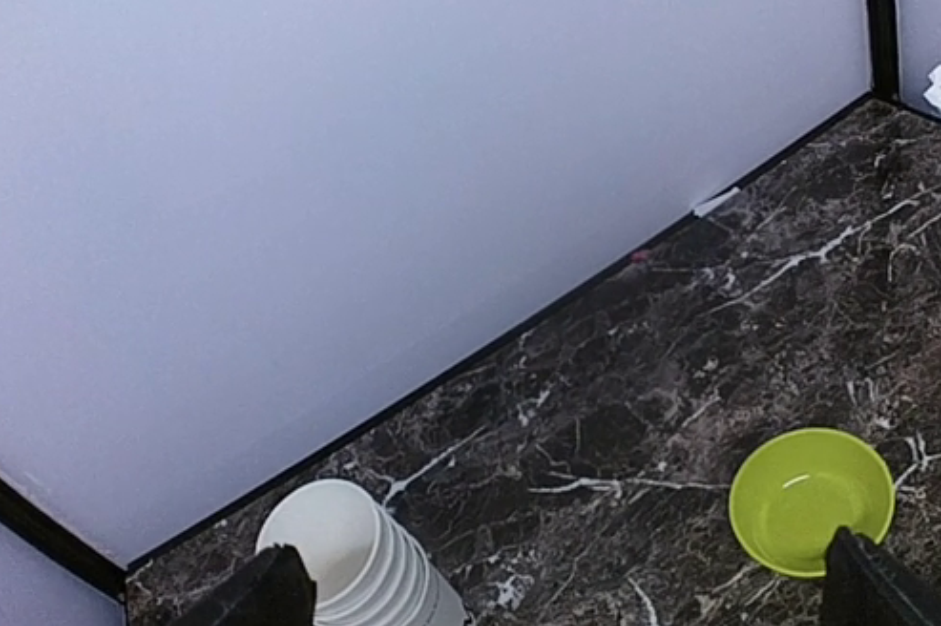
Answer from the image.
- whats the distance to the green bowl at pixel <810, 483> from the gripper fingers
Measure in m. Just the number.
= 0.406
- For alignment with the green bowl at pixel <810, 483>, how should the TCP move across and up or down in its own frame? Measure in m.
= 0.185 to the right, 0.251 down
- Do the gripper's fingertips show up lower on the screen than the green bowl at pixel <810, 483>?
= yes
